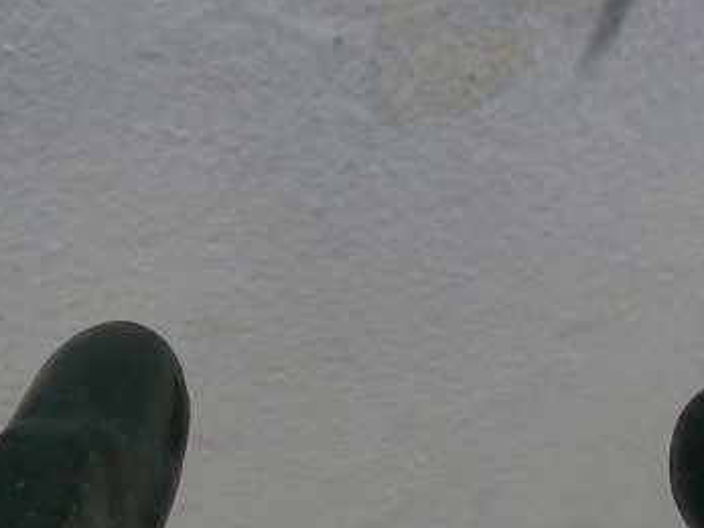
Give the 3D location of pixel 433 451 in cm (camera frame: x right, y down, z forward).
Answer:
(2.6, 6.0, 25.8)

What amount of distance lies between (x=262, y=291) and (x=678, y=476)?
0.116 meters

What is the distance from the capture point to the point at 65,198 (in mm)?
168

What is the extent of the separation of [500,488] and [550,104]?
5.80 inches

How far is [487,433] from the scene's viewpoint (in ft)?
0.862

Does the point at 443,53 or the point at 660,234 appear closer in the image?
the point at 443,53

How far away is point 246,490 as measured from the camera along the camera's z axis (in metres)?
0.238

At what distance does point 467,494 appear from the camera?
28.0 cm

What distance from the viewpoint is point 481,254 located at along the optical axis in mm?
215

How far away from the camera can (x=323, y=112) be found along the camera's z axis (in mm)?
176

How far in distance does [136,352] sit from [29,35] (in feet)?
0.259

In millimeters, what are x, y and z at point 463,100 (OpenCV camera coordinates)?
(25, -36, 186)

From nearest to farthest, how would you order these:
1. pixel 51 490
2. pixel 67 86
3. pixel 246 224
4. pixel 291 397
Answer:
pixel 51 490 < pixel 67 86 < pixel 246 224 < pixel 291 397

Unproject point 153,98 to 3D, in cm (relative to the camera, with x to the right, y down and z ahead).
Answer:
(-3.8, -3.1, 16.3)

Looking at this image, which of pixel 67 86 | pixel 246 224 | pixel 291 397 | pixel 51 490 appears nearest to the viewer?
pixel 51 490

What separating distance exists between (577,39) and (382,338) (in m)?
0.088

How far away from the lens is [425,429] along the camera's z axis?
25.0 cm

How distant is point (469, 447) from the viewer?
0.865 ft

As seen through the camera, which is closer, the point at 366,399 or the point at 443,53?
the point at 443,53

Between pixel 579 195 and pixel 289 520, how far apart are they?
0.132 m

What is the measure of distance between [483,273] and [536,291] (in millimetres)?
21

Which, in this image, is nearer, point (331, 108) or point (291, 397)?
point (331, 108)

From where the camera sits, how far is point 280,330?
207mm
